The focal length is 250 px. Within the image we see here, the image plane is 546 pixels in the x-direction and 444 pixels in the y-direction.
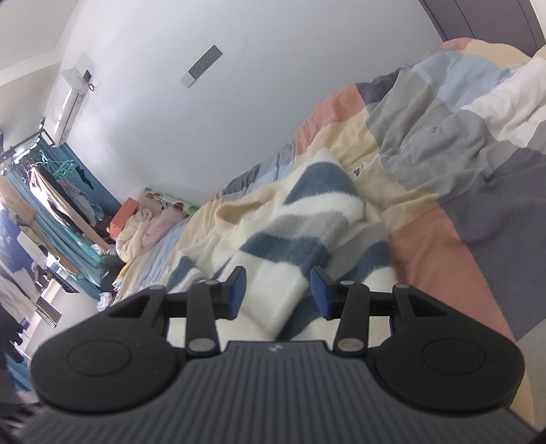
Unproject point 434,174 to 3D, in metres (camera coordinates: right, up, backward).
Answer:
(0.186, 0.042, -0.260)

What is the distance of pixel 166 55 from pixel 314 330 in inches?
72.17

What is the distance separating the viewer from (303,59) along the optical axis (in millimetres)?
1341

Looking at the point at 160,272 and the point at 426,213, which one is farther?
the point at 160,272

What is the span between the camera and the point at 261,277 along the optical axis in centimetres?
31.4

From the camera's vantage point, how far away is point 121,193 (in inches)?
84.83

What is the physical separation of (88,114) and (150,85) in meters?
0.777

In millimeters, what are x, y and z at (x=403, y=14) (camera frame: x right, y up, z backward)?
(753, 1167, -1045)

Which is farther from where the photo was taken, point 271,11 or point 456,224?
point 271,11

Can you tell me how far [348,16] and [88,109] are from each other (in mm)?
2158

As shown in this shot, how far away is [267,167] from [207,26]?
1.232 metres

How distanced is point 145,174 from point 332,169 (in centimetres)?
205.8

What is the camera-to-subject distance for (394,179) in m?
0.305

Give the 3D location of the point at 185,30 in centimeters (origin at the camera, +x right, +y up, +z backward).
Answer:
(-60.0, 116.6, -127.9)

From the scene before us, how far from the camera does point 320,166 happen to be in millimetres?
380

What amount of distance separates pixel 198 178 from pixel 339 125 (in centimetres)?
159.8

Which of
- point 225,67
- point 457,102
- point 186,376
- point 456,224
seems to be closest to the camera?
point 186,376

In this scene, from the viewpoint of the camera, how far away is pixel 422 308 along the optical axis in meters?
0.073

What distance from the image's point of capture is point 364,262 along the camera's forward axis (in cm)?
22.0

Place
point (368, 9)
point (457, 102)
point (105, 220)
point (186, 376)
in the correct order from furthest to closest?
1. point (105, 220)
2. point (368, 9)
3. point (457, 102)
4. point (186, 376)

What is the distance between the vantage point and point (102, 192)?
6.777 feet

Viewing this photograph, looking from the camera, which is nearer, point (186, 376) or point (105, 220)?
point (186, 376)

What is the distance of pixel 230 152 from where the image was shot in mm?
1781
